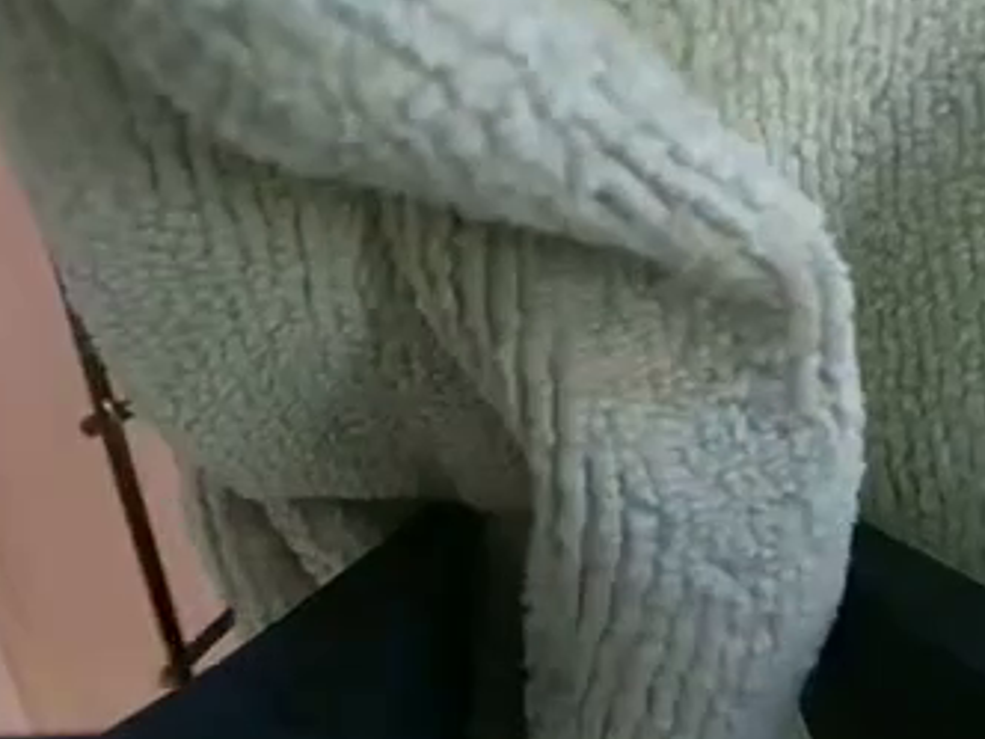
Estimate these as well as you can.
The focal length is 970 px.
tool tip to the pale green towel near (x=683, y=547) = 3.3 cm
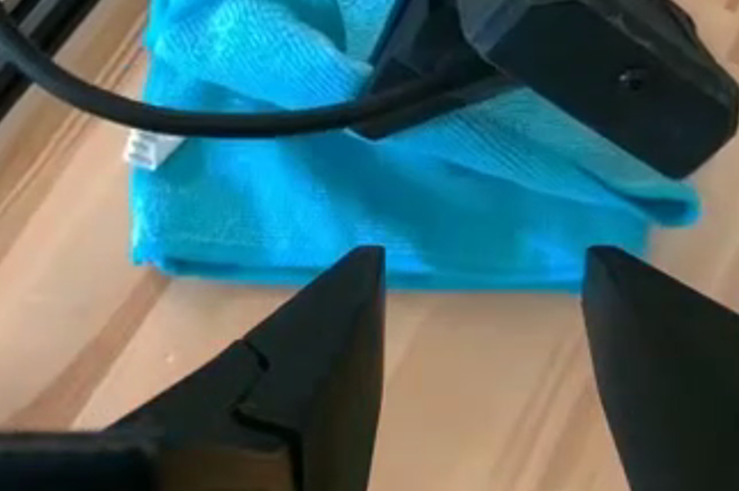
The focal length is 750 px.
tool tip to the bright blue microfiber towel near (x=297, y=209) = 16.5 cm
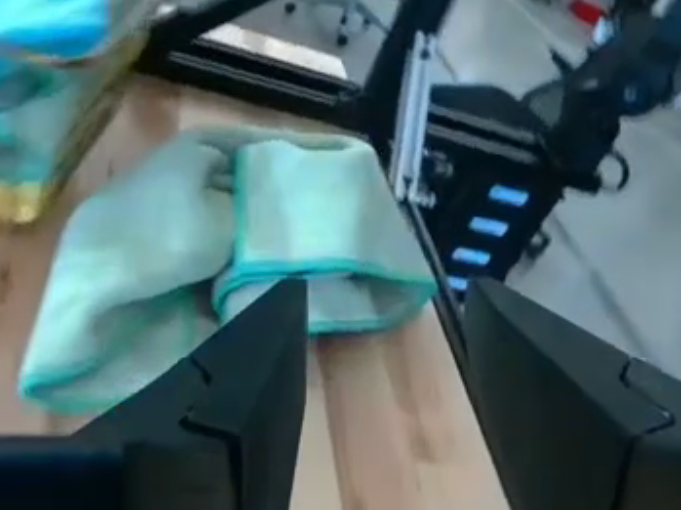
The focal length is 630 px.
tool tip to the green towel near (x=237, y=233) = 24.2 cm
